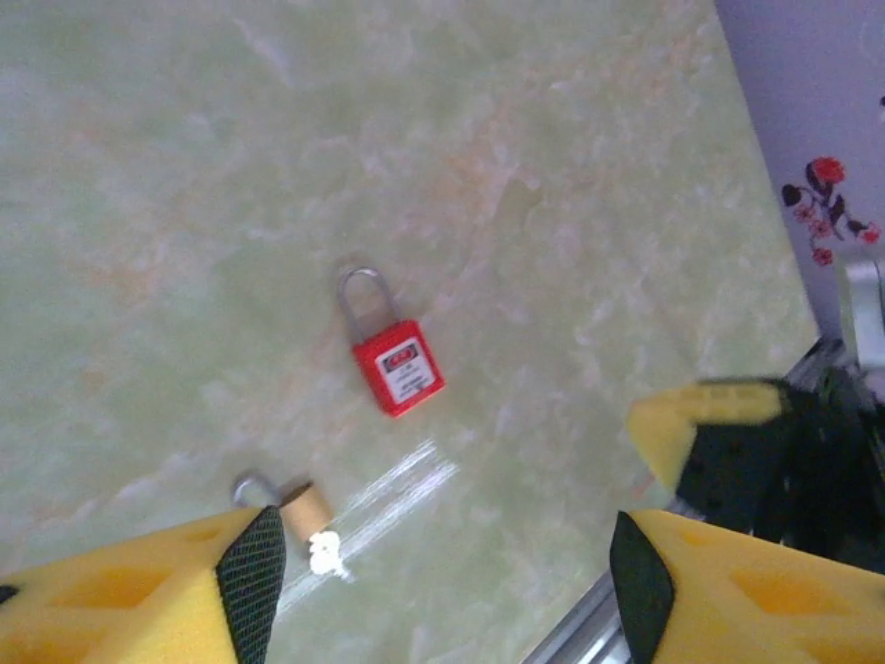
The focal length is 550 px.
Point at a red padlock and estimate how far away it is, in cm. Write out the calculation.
Pixel: (397, 365)
Edge pixels: (351, 270), (417, 403)
Size in pixels = √((417 - 351)² + (403 - 270)²) = 148 px
Real size ≈ 8.8 cm
Distance from the camera = focal length · real size / size in pixels = 550 · 8.8 / 148 = 32.7 cm
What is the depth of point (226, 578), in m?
0.071
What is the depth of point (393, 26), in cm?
33.0
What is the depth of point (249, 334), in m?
0.293
